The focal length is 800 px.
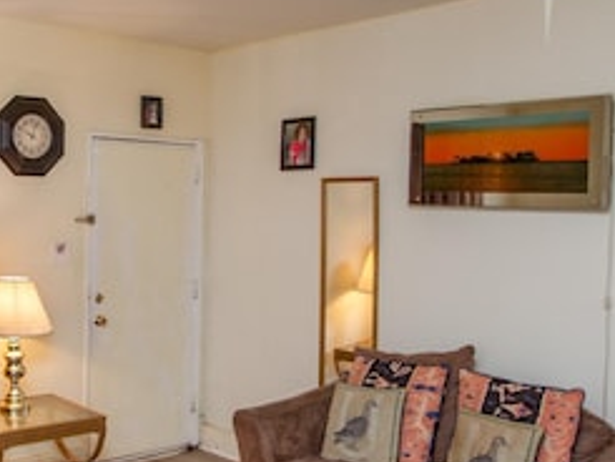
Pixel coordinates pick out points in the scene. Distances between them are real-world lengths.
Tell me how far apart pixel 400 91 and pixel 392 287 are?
1.01 metres

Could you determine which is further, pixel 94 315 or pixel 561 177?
pixel 94 315

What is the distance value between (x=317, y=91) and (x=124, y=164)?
48.0 inches

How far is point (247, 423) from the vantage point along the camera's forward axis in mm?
3606

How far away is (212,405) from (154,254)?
1077 mm

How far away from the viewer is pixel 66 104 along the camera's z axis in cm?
443

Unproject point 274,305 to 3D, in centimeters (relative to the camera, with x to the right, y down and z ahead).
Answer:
(-22, 45, 487)

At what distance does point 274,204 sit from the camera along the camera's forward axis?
489cm

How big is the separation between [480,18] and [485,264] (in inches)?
45.4

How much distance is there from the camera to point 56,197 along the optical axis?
4.39m

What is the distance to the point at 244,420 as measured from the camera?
11.9 feet

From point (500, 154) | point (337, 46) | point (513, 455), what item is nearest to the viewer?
point (513, 455)

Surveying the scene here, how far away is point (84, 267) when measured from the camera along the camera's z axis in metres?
4.55

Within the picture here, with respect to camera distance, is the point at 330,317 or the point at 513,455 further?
the point at 330,317

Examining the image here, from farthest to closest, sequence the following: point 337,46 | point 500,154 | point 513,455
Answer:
1. point 337,46
2. point 500,154
3. point 513,455

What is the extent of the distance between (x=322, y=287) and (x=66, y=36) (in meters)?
2.04

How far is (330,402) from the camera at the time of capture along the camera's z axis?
388 centimetres

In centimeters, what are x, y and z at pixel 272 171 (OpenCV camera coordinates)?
(-23, -36, 491)

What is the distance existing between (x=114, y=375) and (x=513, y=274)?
235 centimetres

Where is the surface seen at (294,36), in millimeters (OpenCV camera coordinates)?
(-94, -1137, 4760)

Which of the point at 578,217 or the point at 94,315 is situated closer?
the point at 578,217

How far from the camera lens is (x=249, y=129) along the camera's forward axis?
5.04 m

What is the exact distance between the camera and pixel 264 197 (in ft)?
16.2
